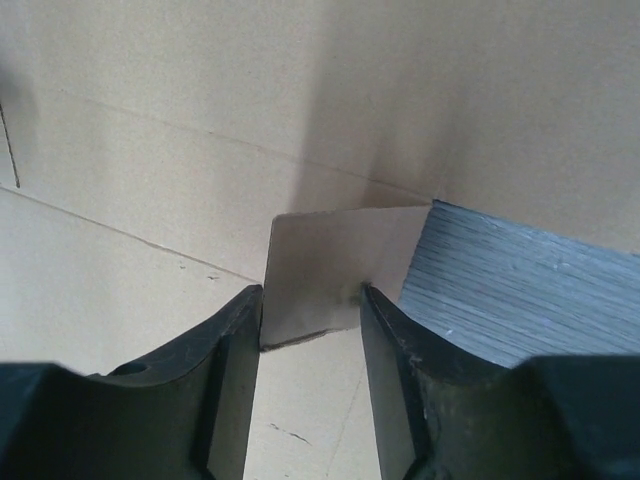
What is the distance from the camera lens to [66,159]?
0.180m

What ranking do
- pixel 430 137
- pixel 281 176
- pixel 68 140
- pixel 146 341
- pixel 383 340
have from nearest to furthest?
pixel 383 340
pixel 430 137
pixel 281 176
pixel 68 140
pixel 146 341

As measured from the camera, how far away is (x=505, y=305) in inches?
5.56

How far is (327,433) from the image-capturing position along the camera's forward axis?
0.677 ft

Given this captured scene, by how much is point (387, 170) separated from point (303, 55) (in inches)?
1.81

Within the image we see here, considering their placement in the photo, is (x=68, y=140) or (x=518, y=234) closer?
(x=518, y=234)

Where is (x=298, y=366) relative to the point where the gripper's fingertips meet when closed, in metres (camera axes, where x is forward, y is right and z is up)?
(0.041, -0.006, -0.041)

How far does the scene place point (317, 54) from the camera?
0.124 m

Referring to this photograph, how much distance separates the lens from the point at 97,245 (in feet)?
0.657

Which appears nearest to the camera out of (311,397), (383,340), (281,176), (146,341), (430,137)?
(383,340)

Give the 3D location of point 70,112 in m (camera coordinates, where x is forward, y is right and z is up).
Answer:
(0.167, -0.105, 0.057)

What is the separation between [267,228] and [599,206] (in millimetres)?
114

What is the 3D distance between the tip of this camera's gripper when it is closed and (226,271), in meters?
0.048

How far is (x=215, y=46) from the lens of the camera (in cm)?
13.3

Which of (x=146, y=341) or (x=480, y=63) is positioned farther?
(x=146, y=341)

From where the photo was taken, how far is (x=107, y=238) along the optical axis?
19.5 cm

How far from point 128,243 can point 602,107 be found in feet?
0.636

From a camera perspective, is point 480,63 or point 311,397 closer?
point 480,63

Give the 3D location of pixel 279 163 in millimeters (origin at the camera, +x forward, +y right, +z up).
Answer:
(145, -13, 30)

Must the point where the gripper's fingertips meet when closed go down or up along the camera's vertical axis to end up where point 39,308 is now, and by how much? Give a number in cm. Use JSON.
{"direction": "down", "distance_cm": 2.3}

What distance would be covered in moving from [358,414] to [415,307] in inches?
2.85

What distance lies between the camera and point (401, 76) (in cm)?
11.9

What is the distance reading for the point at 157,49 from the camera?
141 millimetres

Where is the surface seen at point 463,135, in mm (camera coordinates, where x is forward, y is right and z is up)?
(120, 46, 34)

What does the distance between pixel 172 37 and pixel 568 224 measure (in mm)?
146

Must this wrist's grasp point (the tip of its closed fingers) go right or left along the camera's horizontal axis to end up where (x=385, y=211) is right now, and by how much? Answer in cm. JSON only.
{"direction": "right", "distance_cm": 2.4}

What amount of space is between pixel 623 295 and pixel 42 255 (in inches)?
10.69
